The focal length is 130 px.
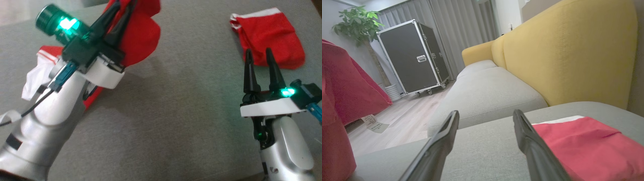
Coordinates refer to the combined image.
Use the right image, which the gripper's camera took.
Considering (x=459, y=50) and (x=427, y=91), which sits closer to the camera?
(x=427, y=91)

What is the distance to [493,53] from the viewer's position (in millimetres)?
2318

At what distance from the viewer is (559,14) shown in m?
0.464

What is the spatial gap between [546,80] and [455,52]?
124.45 inches

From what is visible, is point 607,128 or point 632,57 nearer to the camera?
point 607,128

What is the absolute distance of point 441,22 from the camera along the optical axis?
3.266 metres

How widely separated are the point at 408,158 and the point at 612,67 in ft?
2.306

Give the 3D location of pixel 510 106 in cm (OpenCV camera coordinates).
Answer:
(11.5, 6.8, 56.2)

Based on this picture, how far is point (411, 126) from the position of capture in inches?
57.35

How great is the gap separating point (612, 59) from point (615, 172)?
480 millimetres

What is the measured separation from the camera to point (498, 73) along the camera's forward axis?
1096mm

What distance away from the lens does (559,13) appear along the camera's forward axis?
0.465 m

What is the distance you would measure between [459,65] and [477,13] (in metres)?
1.262

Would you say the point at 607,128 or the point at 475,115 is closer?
the point at 607,128

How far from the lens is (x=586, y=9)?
427mm

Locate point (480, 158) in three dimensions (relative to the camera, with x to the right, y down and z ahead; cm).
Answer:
(-0.4, 13.6, 25.3)

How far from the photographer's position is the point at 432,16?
3.229m
